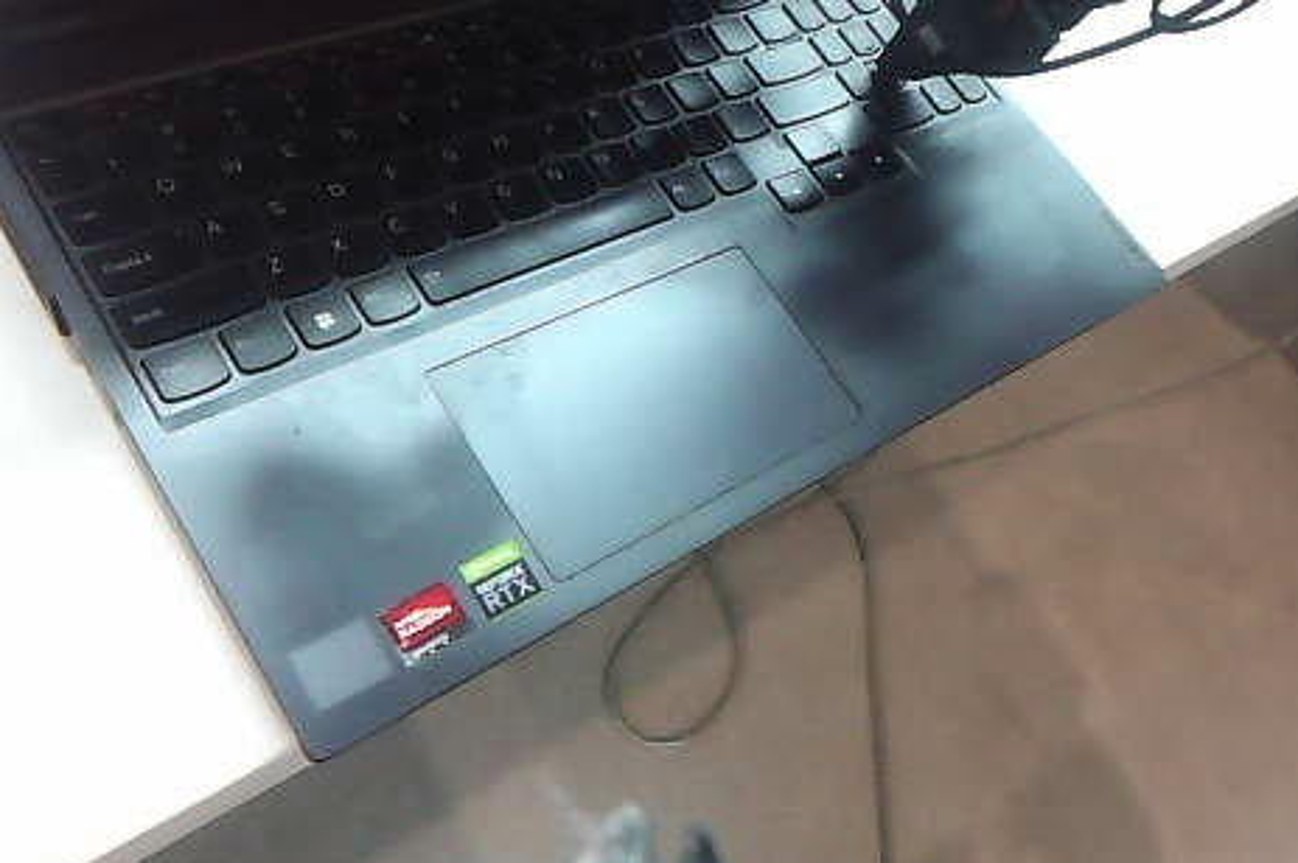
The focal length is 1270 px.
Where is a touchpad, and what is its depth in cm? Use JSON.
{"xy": [618, 416], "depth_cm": 39.0}
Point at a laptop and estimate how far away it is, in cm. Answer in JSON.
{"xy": [399, 43], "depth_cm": 43.7}
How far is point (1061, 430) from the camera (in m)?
1.46
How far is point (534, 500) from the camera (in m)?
0.37
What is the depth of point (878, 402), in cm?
42.7
